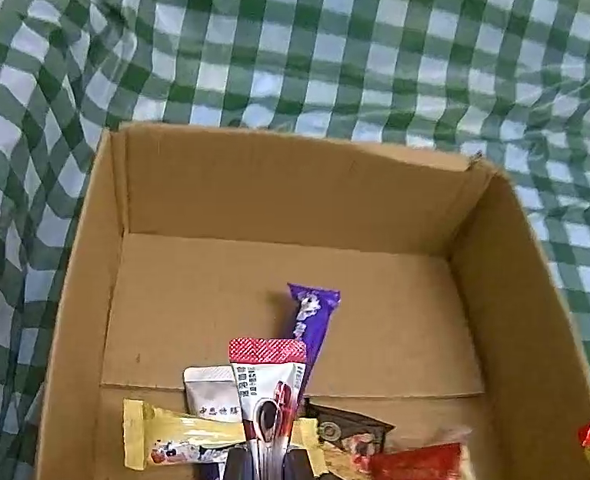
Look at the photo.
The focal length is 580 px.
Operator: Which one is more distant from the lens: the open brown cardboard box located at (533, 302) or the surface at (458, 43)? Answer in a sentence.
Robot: Between the open brown cardboard box located at (533, 302) and the surface at (458, 43), the more distant from the lens is the surface at (458, 43).
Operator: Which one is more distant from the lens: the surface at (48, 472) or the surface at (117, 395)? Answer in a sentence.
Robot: Between the surface at (48, 472) and the surface at (117, 395), the more distant from the lens is the surface at (117, 395).
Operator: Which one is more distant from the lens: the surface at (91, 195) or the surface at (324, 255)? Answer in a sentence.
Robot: Between the surface at (91, 195) and the surface at (324, 255), the more distant from the lens is the surface at (324, 255).
